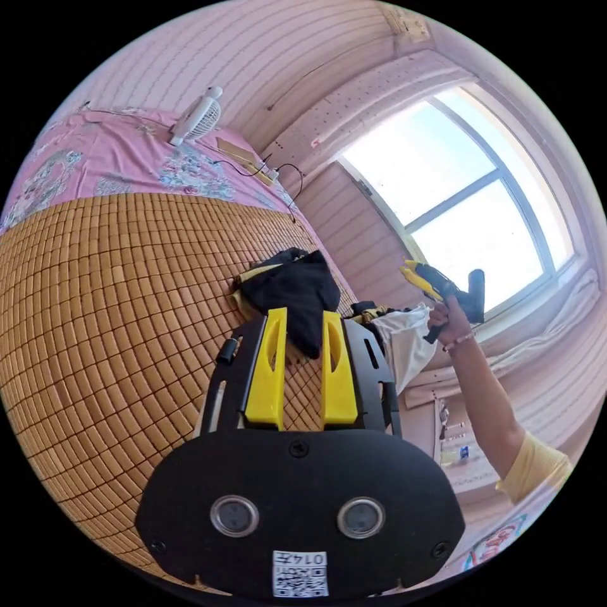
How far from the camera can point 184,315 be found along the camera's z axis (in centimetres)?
30.7

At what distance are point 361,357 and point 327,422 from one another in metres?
0.037

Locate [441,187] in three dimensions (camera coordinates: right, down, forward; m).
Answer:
(1.209, -1.084, 1.084)

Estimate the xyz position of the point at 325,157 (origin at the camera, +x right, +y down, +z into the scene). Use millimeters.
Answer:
(167, -1247, 1151)

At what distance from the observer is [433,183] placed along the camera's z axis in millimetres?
1102

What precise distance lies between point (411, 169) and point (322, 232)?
3.521 feet

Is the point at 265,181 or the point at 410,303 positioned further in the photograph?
the point at 410,303

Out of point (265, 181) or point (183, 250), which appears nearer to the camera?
point (183, 250)

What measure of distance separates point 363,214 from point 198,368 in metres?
1.553

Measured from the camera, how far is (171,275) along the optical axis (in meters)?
0.314

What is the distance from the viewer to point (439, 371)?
1.212m

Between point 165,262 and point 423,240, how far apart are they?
1770mm

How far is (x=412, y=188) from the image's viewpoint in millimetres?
1210

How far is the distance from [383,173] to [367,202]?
0.417m

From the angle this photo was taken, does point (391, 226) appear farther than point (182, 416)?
Yes

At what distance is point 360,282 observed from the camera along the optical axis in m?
1.511

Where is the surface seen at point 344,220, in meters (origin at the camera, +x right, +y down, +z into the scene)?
(0.336, -0.766, 1.422)

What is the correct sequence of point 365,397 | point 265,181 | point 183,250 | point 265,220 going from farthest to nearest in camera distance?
point 265,181 → point 265,220 → point 183,250 → point 365,397

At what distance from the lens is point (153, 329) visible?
250mm

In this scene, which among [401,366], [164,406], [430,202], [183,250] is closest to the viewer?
[164,406]

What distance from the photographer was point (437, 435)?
2.751ft

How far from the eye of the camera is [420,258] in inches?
53.01

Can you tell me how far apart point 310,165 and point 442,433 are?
2.296 metres
